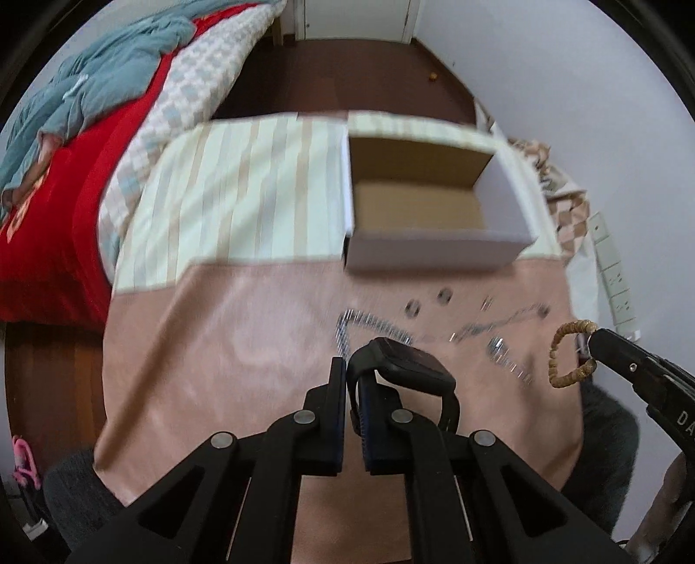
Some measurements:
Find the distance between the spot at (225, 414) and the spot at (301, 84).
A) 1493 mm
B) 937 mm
A)
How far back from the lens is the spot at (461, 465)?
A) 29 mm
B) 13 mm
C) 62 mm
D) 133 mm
C)
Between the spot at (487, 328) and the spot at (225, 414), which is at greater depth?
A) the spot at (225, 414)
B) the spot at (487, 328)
B)
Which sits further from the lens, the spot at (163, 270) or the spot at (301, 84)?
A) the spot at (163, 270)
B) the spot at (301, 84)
B)
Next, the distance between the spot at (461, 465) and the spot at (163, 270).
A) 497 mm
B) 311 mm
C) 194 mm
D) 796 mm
B)
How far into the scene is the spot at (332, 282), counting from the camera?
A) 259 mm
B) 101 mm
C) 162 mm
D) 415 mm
A)
